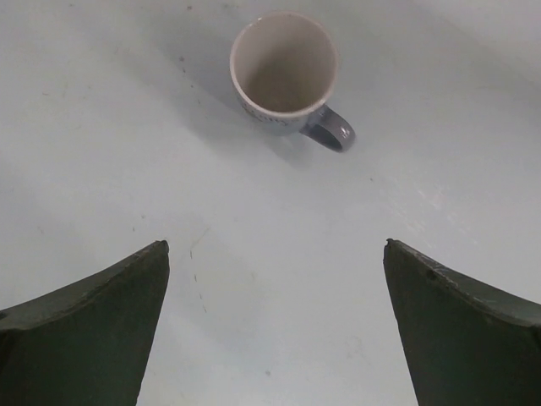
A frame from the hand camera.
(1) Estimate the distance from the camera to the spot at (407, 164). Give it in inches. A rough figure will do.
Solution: 12 inches.
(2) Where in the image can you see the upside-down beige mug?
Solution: This photo doesn't show any upside-down beige mug.
